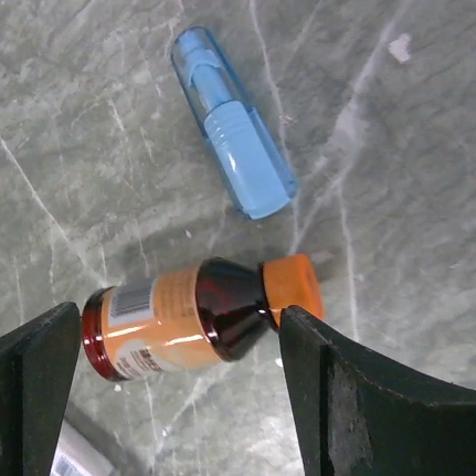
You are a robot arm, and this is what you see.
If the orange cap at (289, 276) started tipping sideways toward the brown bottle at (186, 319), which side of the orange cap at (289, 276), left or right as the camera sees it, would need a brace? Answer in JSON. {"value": "left"}
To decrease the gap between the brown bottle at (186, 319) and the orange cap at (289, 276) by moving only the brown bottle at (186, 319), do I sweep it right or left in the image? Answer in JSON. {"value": "right"}
